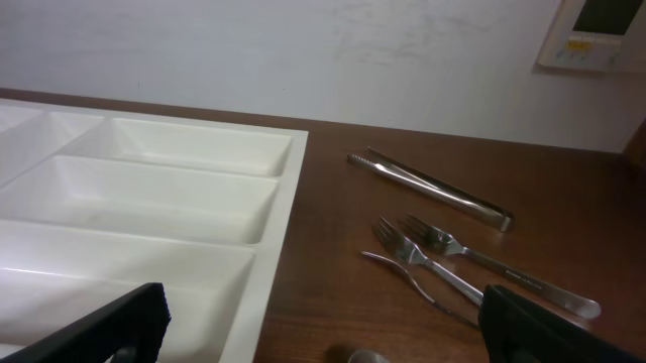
**Question:** Compared with pixel <227, 162>, is pixel <593, 317> closer to the camera? Return a boolean.
**Answer:** true

**Question:** How much distance separates the camera from pixel <119, 313> in centimeters? Number only.
**Answer:** 7.4

**Question:** Of the two, pixel <443, 339> and pixel <481, 320>, which is closest to the camera?
**Answer:** pixel <481, 320>

